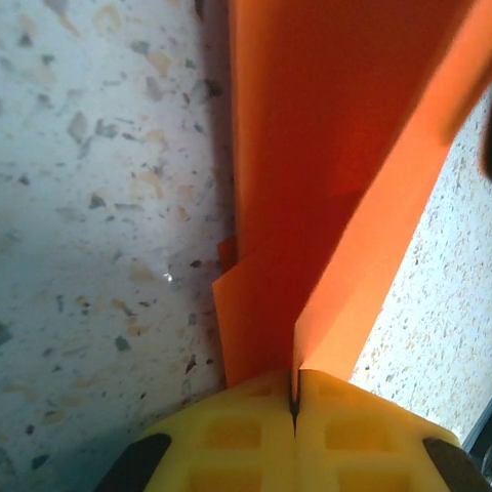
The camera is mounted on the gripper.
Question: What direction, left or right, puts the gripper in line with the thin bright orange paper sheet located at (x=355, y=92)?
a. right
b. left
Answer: a

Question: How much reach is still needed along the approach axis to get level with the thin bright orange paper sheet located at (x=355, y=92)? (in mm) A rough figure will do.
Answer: 11 mm

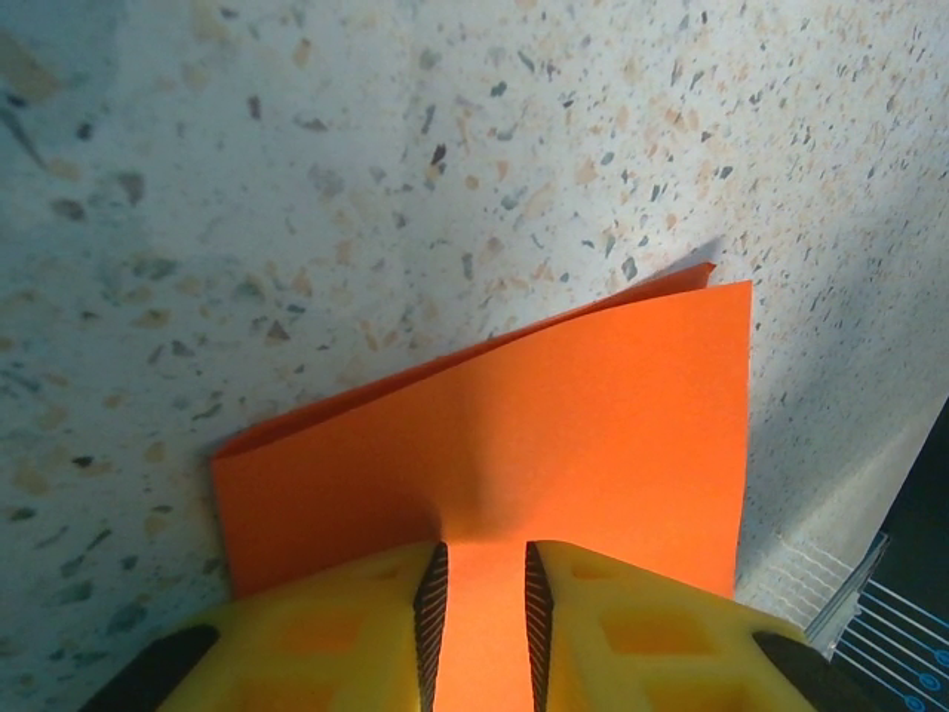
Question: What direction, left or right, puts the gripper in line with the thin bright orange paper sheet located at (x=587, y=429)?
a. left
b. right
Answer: b

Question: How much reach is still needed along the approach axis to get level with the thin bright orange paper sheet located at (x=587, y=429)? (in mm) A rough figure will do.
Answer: 18 mm

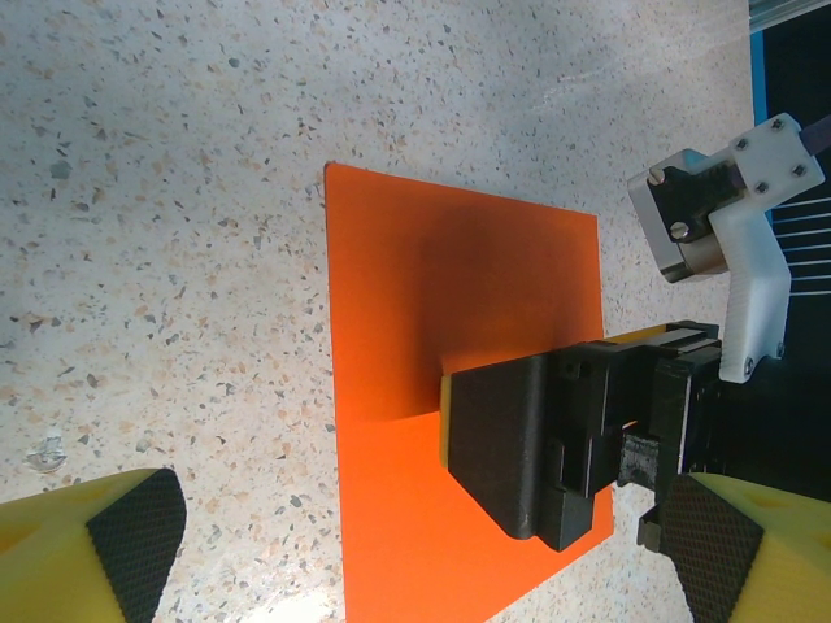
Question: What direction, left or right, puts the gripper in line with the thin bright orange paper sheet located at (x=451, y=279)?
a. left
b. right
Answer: b

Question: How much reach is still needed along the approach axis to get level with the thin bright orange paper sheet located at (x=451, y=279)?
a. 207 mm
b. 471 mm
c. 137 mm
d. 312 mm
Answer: c

